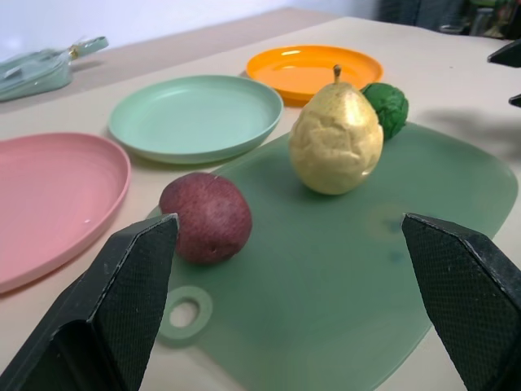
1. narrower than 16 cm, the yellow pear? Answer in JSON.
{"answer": true}
